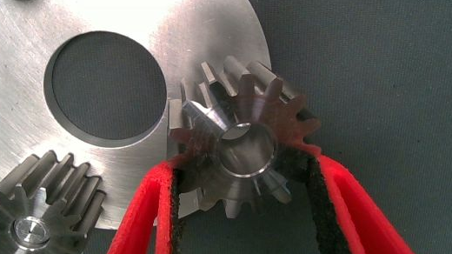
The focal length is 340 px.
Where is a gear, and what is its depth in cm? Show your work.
Location: (38, 216)
Edges: (1, 180), (84, 246)
Apparent span = √((84 − 1)² + (246 − 180)²) = 106 px
True span ≈ 3.9 cm
Depth = focal length × true span / apparent span = 340 × 3.9 / 106 = 12.5 cm
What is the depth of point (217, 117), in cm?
8.6
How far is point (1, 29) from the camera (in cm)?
12.3
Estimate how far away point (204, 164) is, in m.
0.089
